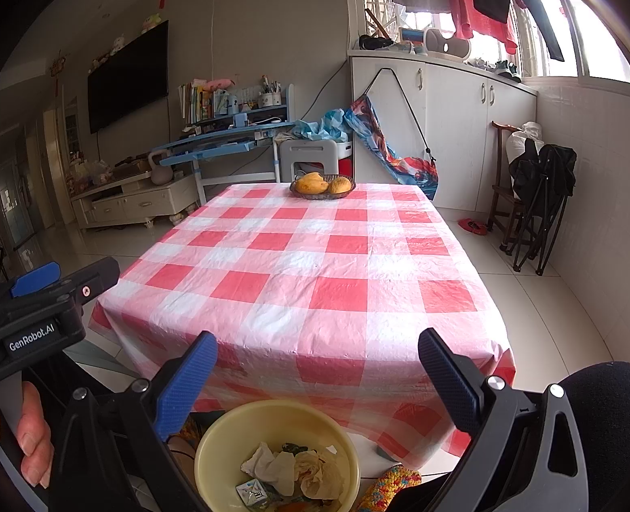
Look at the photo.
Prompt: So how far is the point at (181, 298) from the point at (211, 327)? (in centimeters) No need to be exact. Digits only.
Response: 7

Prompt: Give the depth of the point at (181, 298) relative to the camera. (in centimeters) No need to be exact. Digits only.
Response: 25

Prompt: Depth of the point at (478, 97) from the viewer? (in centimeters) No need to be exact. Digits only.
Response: 95

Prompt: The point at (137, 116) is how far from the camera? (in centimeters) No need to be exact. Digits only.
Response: 147

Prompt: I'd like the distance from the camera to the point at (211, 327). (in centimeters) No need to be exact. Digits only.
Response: 21

